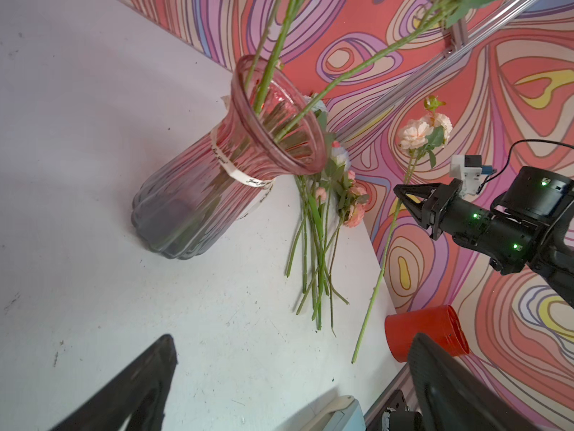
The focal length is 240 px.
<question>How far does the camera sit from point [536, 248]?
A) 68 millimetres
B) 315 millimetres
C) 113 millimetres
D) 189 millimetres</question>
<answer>B</answer>
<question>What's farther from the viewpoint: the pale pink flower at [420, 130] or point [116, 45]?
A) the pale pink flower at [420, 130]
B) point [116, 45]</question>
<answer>A</answer>
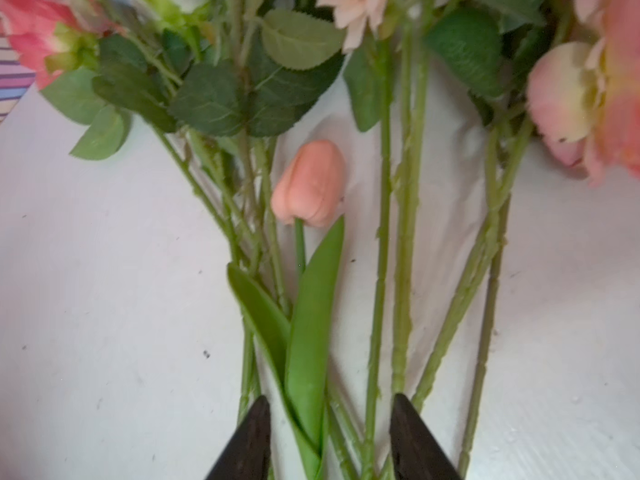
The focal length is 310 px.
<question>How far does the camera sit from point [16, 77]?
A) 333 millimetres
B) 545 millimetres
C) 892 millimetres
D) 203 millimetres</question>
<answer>A</answer>
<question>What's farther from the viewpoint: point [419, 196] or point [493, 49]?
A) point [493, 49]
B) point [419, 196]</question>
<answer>B</answer>
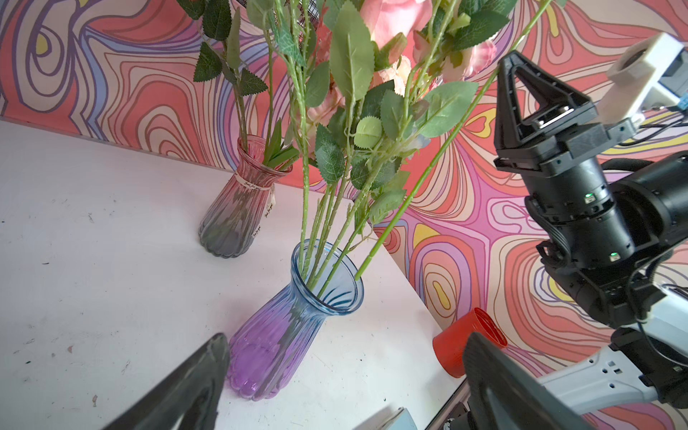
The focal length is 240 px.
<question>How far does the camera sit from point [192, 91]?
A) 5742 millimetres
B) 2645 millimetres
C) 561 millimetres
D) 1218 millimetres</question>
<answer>C</answer>
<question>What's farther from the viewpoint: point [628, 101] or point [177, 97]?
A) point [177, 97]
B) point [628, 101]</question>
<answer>A</answer>
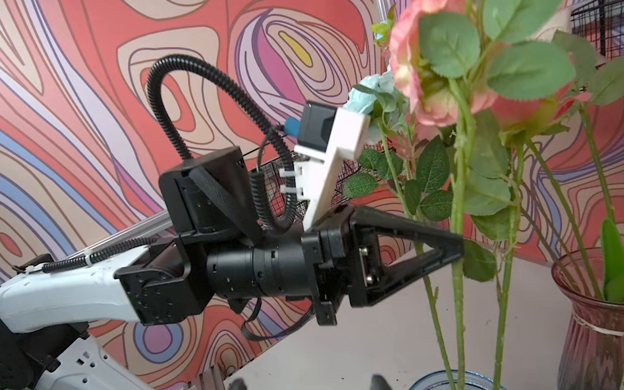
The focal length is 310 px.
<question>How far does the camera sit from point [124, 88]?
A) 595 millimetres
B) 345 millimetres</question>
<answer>A</answer>
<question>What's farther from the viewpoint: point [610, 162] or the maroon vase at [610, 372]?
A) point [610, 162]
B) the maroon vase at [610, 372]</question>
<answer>A</answer>
